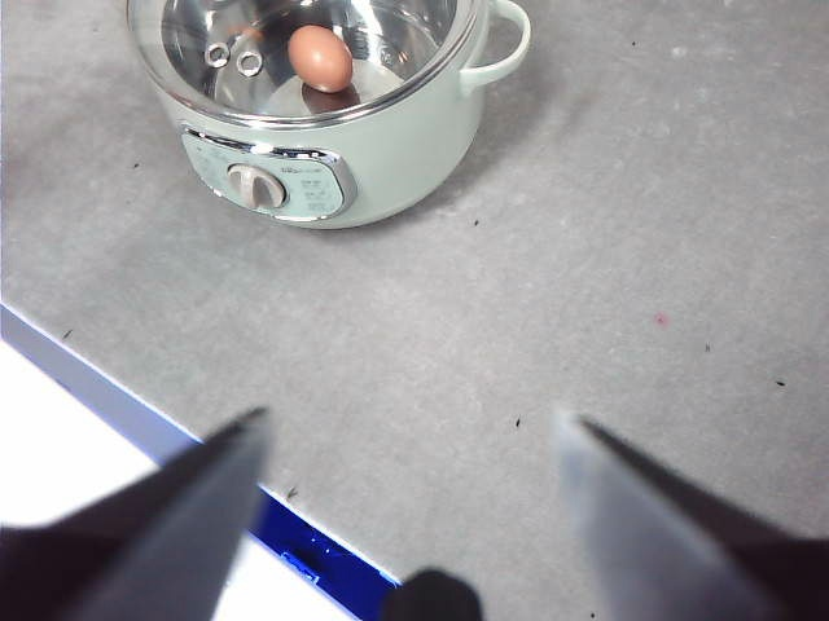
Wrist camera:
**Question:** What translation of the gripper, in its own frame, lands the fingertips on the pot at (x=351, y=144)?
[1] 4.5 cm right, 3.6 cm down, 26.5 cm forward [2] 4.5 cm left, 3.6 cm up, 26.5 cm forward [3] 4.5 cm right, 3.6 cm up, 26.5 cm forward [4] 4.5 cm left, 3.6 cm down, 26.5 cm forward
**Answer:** [2]

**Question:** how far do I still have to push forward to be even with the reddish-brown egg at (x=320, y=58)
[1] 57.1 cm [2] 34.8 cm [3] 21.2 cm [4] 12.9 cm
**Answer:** [2]

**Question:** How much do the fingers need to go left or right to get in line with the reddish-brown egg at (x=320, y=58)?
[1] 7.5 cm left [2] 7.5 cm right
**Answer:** [1]

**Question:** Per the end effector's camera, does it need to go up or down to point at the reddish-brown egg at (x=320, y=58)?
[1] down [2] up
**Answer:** [2]

